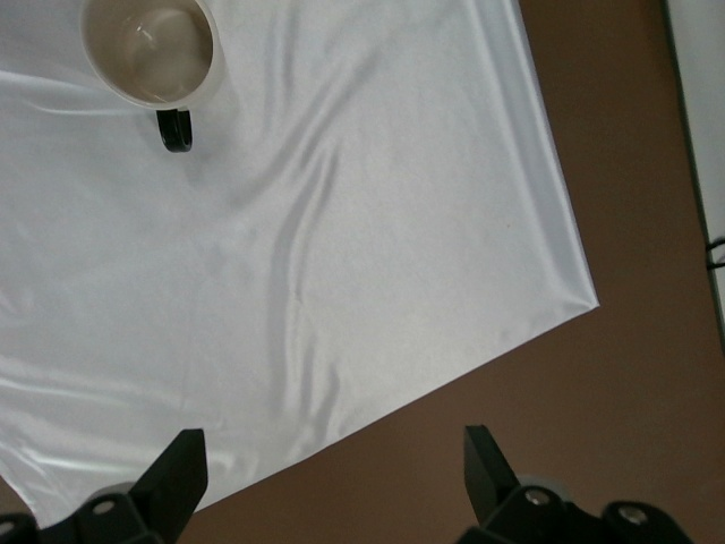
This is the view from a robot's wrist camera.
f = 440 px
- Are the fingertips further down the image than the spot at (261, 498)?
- no
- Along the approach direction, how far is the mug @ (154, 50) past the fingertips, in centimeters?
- roughly 25.4 centimeters
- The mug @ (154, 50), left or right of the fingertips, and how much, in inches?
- left by 6.9 inches
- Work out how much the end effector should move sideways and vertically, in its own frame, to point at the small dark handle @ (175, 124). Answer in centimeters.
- left by 14.0 centimeters, up by 15.8 centimeters
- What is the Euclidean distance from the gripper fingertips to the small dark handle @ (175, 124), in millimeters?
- roughly 296 millimeters
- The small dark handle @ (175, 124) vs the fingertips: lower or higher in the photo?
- higher
